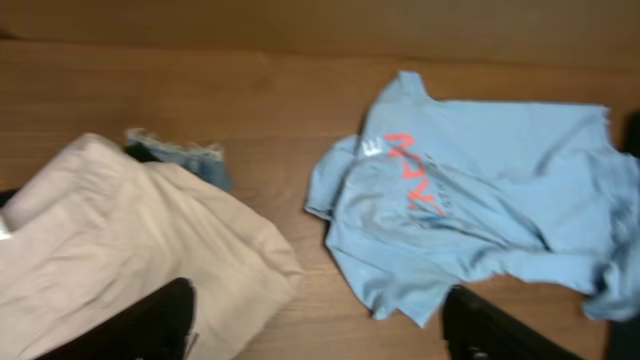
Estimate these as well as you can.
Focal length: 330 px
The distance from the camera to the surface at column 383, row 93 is 23.1 inches.
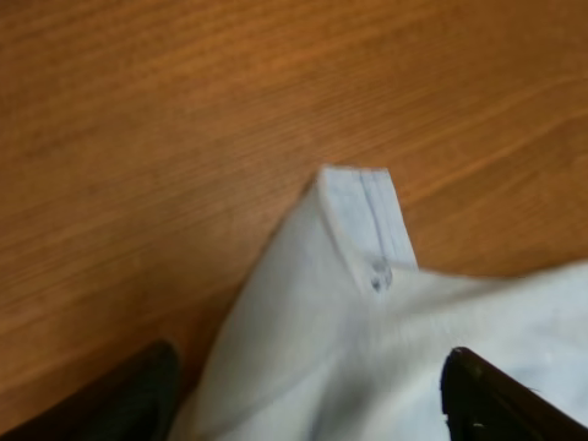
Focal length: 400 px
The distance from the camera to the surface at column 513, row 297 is 7.2 inches.
